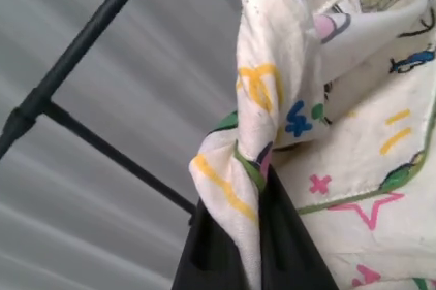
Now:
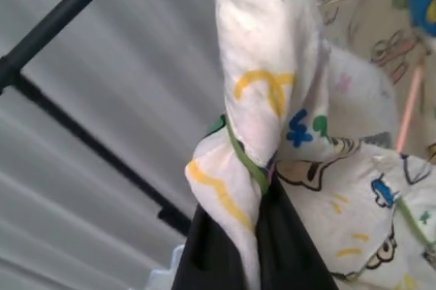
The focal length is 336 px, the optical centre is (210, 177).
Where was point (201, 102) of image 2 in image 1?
[209, 121]
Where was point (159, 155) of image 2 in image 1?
[176, 178]
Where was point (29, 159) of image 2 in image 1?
[53, 199]
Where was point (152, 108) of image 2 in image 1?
[163, 134]
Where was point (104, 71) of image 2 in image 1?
[115, 105]
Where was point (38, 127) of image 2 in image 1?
[59, 167]
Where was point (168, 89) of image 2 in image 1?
[176, 113]
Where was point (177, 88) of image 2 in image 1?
[184, 111]
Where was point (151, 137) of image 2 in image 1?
[166, 162]
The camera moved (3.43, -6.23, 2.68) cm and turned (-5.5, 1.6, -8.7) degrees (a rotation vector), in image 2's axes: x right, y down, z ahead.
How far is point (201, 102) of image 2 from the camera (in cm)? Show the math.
In image 1: (209, 121)
Lens distortion: small
Corrected for the turn = (209, 121) rotated by (5.5, -1.6, 8.7) degrees = (211, 87)
Parallax in y = 87 - 102 = -15 px
Pixels from centre = 87 - 177 = -90 px
Depth = (focal length · move down - pixels from centre · move ahead) / parallax = (336 · (-6.23) - (-90) · 2.68) / (-15) = (-2093.28 - (-241.2)) / (-15) = -1852.08 / (-15) = 123.5 cm
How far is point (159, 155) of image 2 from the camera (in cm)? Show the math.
In image 1: (176, 178)
Lens distortion: small
Corrected for the turn = (176, 178) rotated by (5.5, -1.6, 8.7) degrees = (169, 140)
Parallax in y = 140 - 155 = -15 px
Pixels from centre = 140 - 177 = -37 px
Depth = (focal length · move down - pixels from centre · move ahead) / parallax = (336 · (-6.23) - (-37) · 2.68) / (-15) = (-2093.28 - (-99.16)) / (-15) = -1994.12 / (-15) = 132.9 cm
